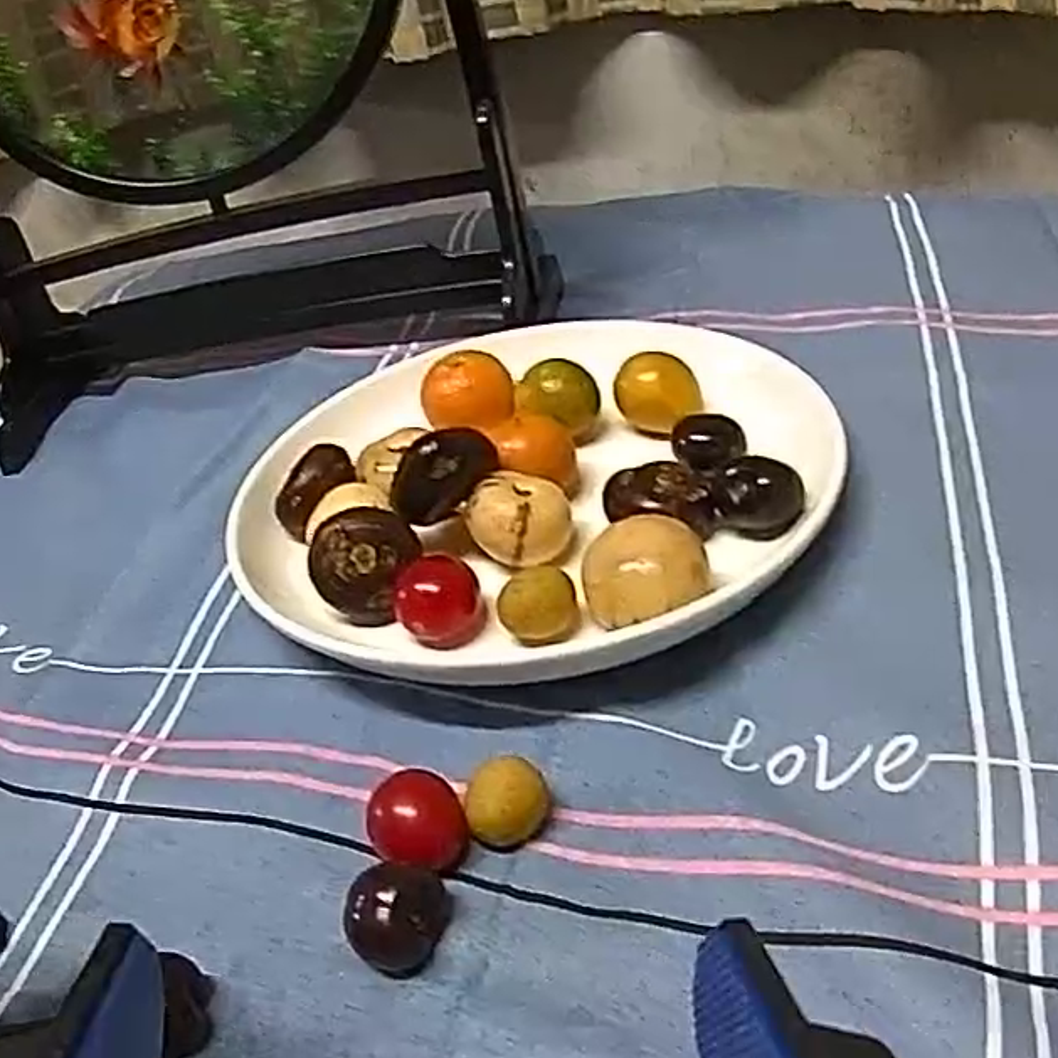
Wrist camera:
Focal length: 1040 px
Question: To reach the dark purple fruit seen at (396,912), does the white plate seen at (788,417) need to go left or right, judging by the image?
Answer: left

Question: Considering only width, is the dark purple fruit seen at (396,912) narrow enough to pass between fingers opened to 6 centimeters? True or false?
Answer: true

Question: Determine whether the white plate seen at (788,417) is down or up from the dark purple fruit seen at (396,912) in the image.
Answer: up

